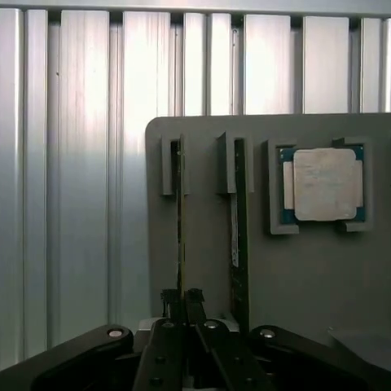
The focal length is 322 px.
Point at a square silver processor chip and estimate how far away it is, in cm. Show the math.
Pixel: (323, 183)
Edge pixels: (325, 148), (325, 221)
Size in pixels = 221 - 148 = 73 px
True size: about 4.3 cm
Distance = focal length * true size / size in pixels = 322 * 4.3 / 73 = 19.0 cm
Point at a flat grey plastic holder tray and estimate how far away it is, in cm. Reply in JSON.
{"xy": [307, 277], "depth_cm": 20.4}
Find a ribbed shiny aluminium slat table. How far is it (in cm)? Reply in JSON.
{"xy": [62, 203], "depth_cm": 20.7}
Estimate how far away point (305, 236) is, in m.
0.204
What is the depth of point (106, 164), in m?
0.207
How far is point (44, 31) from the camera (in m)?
0.207
